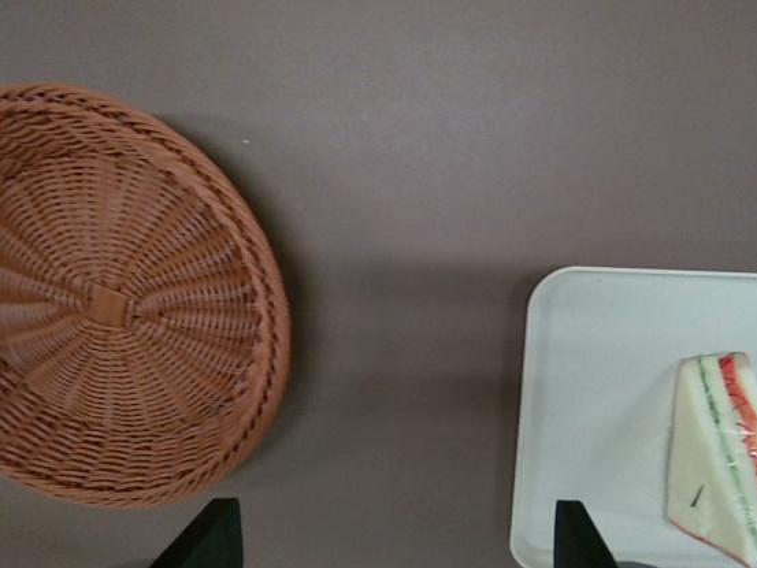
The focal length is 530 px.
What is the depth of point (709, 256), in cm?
38.2
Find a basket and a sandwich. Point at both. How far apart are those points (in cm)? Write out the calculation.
Basket: at (125, 303), depth ≈ 39.1 cm
Sandwich: at (733, 467), depth ≈ 35.9 cm
Gap across the image ≈ 44.7 cm
Depth gap = 39.1 − 35.9 = 3.2 cm
Total distance = √(gap across the image² + depth gap²) = √(44.7² + 3.2²) = 44.8 cm
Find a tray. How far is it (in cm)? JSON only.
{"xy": [602, 412], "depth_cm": 41.8}
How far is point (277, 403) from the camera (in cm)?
36.4
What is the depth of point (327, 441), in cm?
43.4
